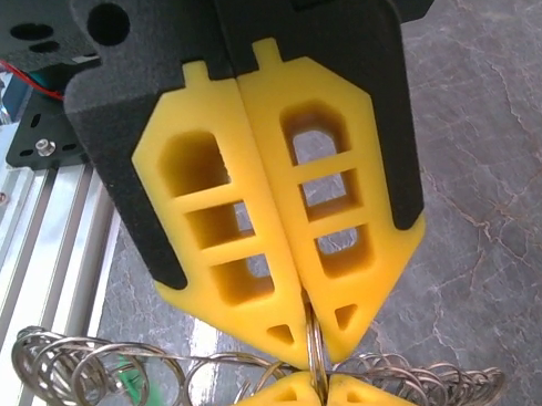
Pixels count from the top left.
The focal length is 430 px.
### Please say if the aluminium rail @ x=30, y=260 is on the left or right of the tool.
left

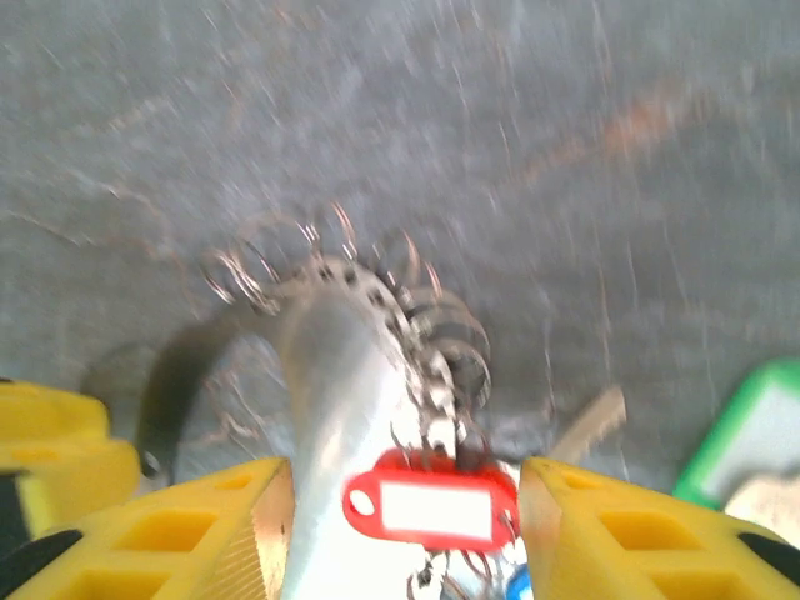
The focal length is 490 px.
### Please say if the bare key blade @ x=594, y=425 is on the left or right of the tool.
right

